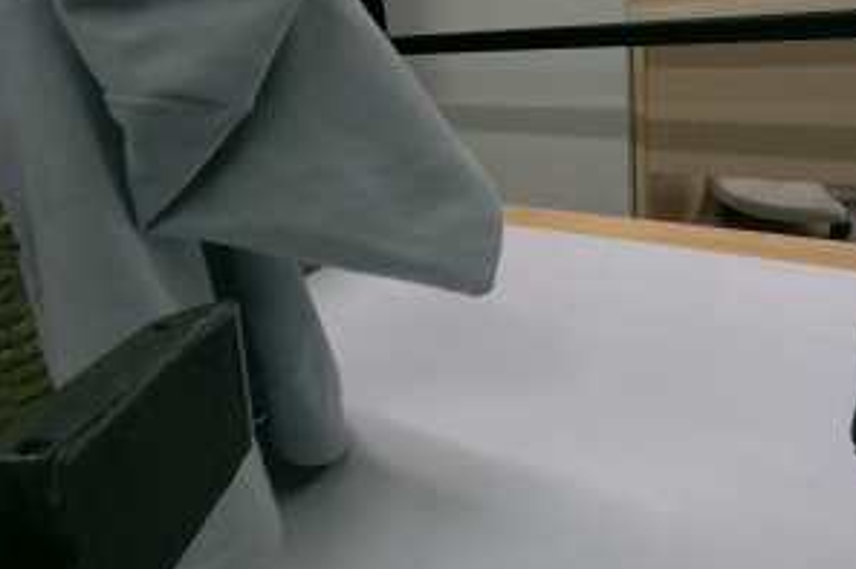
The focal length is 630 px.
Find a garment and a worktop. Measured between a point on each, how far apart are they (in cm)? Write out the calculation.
Garment: pixel (172, 119), depth ≈ 17.8 cm
Worktop: pixel (689, 411), depth ≈ 31.9 cm
Offset across the image ≈ 22.2 cm
Depth offset = 31.9 − 17.8 = 14.1 cm
Total distance = √(offset across the image² + depth offset²) = √(22.2² + 14.1²) = 26.3 cm
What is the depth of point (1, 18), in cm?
17.8
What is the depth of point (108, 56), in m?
0.17
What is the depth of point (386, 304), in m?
0.46
